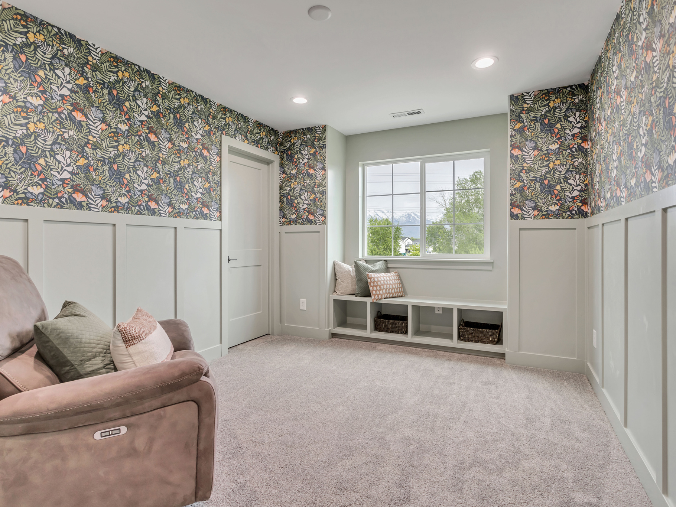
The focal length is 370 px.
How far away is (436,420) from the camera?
2.22m

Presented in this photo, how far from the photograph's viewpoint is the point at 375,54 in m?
2.56

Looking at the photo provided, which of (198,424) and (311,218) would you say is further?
(311,218)

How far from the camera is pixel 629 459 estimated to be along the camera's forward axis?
1764 millimetres

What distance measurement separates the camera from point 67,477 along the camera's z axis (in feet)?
3.99

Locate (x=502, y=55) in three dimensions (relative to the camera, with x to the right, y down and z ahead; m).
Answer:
(1.17, -1.40, 2.57)

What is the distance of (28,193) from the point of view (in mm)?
2147

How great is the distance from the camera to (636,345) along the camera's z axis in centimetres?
168

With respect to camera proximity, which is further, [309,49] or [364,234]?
[364,234]

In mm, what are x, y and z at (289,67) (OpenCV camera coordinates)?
(-364, -1412, 2786)

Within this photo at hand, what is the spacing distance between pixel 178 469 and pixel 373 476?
33.4 inches

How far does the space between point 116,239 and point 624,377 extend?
127 inches

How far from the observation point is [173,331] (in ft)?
6.74

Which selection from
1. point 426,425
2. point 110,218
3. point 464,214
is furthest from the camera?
point 464,214

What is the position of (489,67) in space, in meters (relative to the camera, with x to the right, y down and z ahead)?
(1.14, -1.40, 2.73)

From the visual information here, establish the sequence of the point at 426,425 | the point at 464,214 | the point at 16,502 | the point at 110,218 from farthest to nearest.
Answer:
the point at 464,214, the point at 110,218, the point at 426,425, the point at 16,502

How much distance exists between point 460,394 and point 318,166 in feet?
9.07

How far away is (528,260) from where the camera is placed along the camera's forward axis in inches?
124

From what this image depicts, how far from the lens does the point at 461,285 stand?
3957 mm

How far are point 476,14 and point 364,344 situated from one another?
3053 millimetres

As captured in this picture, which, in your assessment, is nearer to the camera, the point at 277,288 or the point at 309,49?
the point at 309,49

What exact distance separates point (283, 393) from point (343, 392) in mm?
433

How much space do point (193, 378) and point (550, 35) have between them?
2.81 meters
